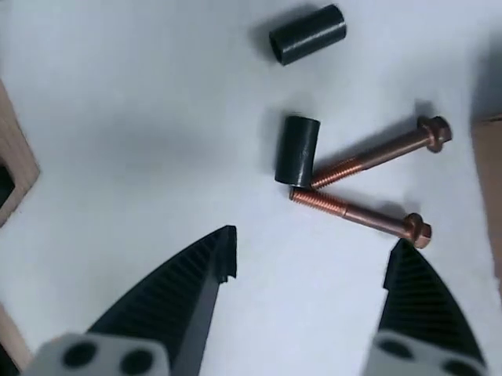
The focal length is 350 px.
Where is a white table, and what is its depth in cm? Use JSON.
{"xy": [140, 117], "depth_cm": 17.3}
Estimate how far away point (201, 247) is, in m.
0.118
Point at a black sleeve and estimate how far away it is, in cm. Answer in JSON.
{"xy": [298, 148], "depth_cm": 17.0}
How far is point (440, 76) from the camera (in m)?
0.185
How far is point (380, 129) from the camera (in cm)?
18.6
